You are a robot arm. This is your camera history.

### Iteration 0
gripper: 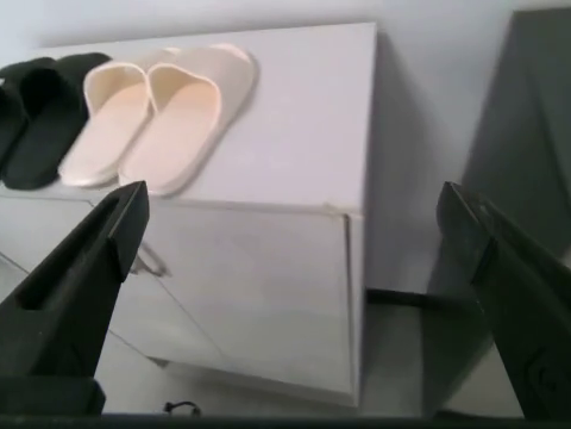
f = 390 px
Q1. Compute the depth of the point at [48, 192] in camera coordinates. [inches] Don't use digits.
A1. Eighteen inches


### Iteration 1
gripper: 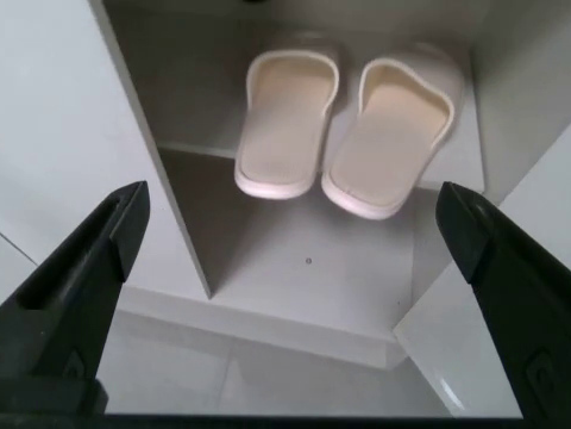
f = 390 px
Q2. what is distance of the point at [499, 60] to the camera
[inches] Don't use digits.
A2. Fourteen inches

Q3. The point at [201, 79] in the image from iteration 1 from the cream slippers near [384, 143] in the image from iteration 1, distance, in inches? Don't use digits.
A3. Nine inches

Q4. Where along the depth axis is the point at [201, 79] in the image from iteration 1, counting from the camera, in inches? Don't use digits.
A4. Seventeen inches

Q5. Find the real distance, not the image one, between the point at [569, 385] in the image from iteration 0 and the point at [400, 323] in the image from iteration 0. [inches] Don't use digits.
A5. Forty-two inches

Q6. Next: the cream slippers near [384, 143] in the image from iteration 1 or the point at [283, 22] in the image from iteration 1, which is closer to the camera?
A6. The cream slippers near [384, 143] in the image from iteration 1

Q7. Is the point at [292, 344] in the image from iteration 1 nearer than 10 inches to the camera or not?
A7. No

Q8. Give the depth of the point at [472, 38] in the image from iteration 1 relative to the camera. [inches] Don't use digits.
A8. Seventeen inches

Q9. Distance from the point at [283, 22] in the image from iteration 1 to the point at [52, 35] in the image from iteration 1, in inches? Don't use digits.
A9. Thirteen inches

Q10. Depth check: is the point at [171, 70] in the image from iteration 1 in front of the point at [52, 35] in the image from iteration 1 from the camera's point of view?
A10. No

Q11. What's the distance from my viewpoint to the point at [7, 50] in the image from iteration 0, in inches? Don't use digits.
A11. Twenty-seven inches

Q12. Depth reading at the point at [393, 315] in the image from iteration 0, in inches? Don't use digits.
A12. Forty-three inches

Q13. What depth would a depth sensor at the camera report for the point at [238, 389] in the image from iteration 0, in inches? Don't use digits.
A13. Forty-one inches

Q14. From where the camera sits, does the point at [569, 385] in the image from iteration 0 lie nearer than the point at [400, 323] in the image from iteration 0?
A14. Yes

